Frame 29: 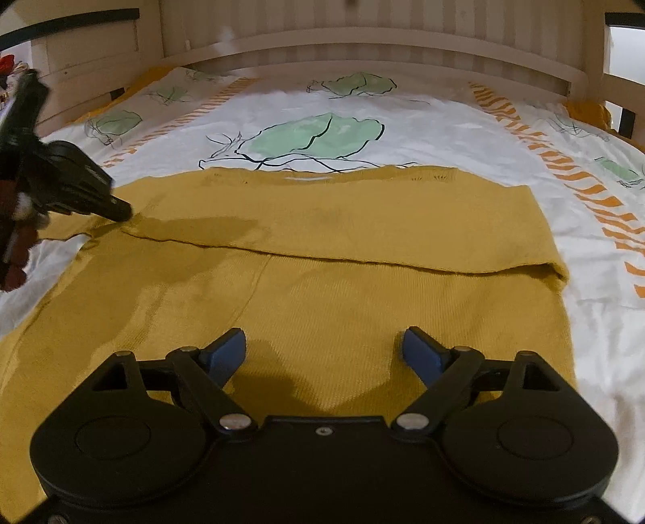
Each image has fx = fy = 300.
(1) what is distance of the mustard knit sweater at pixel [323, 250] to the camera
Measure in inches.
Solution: 7.6
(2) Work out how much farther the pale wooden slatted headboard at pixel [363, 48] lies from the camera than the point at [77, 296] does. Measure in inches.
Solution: 28.2
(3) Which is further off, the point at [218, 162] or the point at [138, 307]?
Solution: point at [218, 162]
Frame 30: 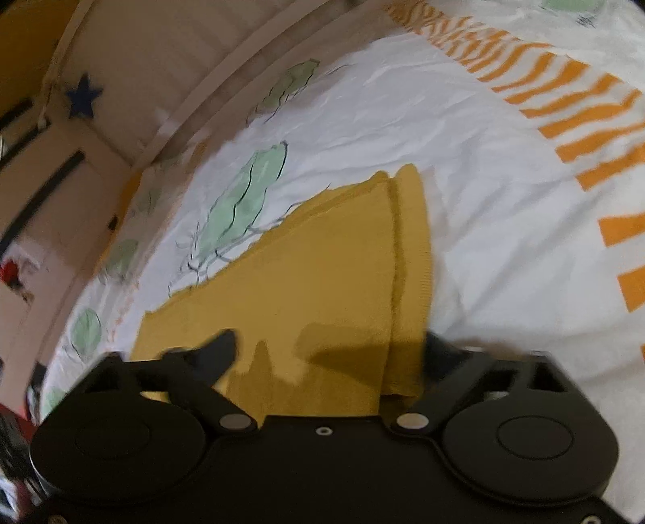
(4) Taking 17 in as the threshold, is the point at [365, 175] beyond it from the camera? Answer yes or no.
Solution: no
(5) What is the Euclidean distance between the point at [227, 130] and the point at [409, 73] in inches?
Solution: 28.4
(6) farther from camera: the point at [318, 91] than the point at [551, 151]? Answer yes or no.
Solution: yes
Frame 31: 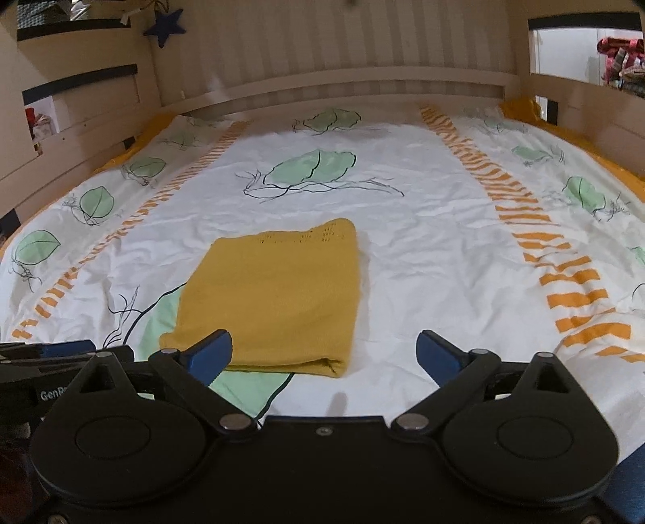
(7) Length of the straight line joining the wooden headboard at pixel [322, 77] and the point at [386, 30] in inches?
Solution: 14.8
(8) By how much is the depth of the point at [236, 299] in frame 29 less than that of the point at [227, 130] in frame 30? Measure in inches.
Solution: 27.3
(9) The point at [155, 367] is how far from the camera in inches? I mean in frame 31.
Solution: 2.8
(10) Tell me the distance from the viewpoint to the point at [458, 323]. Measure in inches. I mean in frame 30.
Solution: 4.5
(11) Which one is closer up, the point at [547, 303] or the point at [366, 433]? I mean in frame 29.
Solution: point at [366, 433]
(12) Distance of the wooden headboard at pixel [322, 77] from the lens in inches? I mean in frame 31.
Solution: 45.4
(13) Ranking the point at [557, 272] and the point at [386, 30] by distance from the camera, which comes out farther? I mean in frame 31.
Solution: point at [386, 30]
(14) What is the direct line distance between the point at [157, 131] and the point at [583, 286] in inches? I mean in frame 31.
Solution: 58.5
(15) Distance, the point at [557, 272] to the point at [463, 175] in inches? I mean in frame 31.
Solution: 12.9
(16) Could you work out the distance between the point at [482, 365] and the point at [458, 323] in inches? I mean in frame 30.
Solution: 1.7
